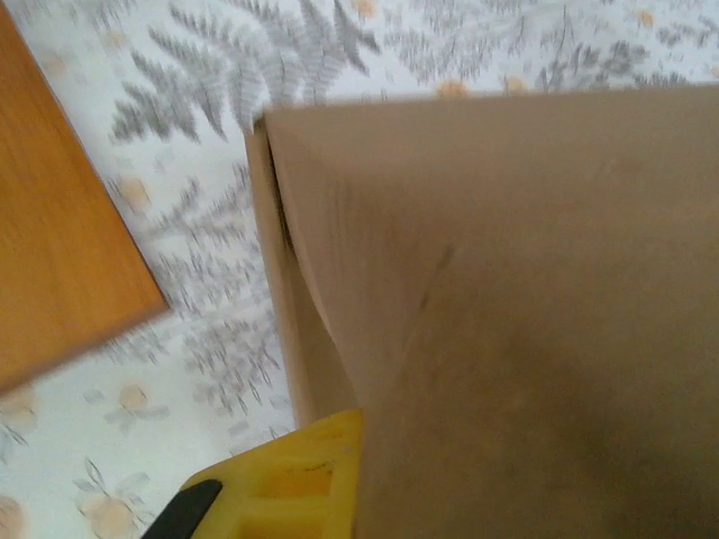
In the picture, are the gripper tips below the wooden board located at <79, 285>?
Yes.
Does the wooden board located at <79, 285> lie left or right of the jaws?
Left.
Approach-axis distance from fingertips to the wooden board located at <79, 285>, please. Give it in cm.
Around 7.7 cm.
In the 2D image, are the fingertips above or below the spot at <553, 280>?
Below.
